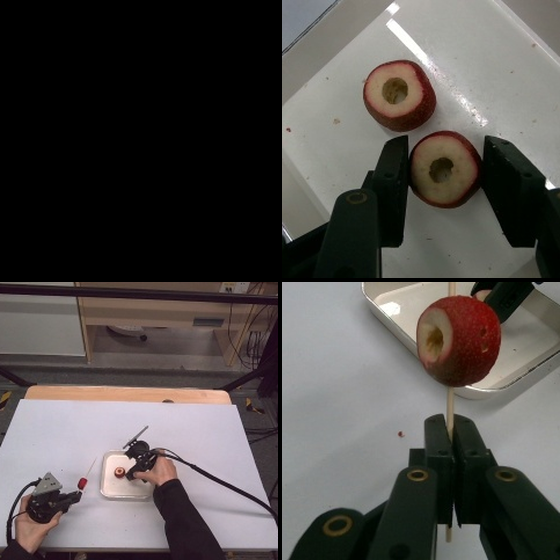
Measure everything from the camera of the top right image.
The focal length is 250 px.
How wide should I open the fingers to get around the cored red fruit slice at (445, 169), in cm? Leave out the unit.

2.2

